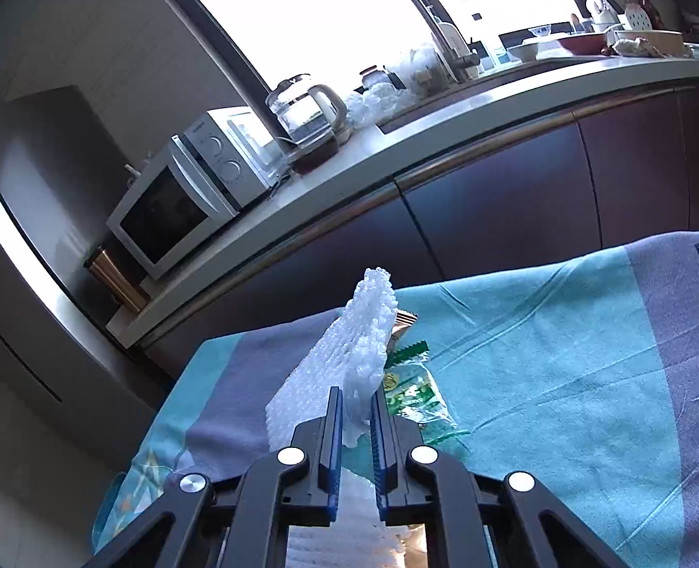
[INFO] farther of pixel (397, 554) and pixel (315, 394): pixel (315, 394)
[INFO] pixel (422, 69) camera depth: 28.7 inches
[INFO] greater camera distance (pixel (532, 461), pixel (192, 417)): pixel (192, 417)
